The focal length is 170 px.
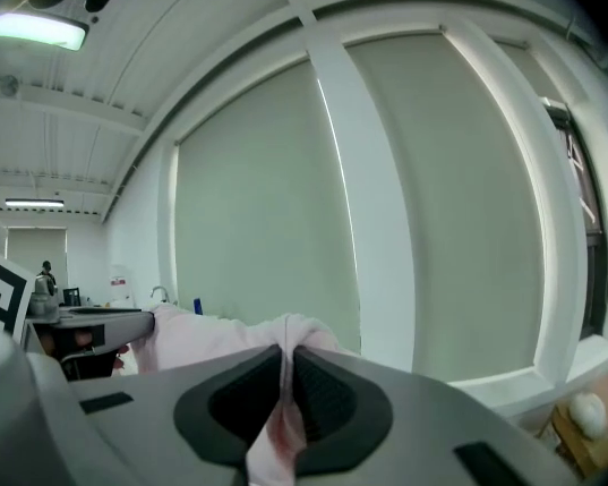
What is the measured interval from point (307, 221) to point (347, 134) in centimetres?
46.0

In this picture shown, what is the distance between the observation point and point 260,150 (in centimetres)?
105.6

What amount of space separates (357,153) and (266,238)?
2.125 ft

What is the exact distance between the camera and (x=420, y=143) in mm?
710

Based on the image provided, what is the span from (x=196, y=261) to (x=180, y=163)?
3.619ft

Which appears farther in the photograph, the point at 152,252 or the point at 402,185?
the point at 152,252

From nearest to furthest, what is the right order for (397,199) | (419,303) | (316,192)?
(397,199), (419,303), (316,192)

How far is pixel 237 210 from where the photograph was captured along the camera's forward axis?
43.11 inches

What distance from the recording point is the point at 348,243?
83.0 cm

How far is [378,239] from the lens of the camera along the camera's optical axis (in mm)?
630

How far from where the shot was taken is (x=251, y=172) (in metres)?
1.069

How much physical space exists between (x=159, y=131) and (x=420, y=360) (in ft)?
10.344

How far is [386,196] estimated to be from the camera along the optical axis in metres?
0.631

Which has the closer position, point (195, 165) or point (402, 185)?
point (402, 185)

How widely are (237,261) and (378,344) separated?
3.046 ft

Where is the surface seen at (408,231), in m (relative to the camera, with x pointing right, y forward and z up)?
(0.385, 0.593, 0.047)

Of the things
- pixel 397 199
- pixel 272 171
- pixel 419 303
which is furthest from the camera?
pixel 272 171

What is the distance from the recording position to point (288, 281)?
923 millimetres

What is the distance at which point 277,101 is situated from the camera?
1.035m

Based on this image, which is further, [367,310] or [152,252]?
[152,252]

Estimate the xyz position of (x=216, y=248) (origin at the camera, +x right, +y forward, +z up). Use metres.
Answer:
(-0.635, 1.149, -0.033)

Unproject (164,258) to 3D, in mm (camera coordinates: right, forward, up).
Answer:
(-1289, 1283, -122)

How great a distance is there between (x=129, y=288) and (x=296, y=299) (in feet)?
7.602
